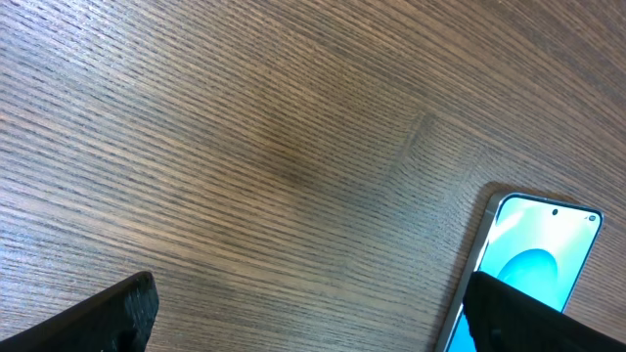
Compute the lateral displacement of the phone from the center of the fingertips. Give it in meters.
0.114 right
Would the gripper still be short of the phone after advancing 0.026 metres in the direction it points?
Yes
